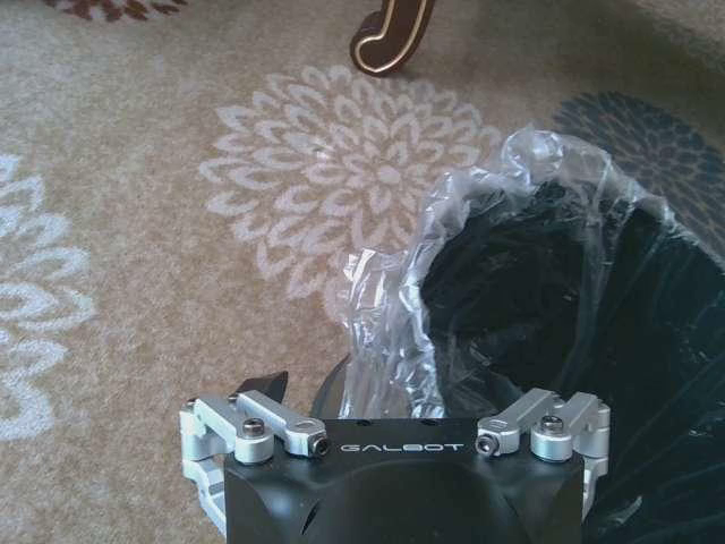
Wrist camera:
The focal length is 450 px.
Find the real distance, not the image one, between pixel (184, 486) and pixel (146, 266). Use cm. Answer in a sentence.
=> The Euclidean distance from pixel (184, 486) to pixel (146, 266) measures 21.2 centimetres.
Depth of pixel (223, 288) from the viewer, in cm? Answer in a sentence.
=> The distance between the lens and pixel (223, 288) is 45.4 centimetres.
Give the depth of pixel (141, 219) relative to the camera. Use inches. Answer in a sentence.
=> Looking through the camera, pixel (141, 219) is about 18.5 inches away.
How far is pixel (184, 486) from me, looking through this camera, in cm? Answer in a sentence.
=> Pixel (184, 486) lies at roughly 36.5 centimetres from the camera.
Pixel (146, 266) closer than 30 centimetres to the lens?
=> no
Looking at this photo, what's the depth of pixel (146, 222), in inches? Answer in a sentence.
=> Pixel (146, 222) lies at roughly 18.5 inches from the camera.
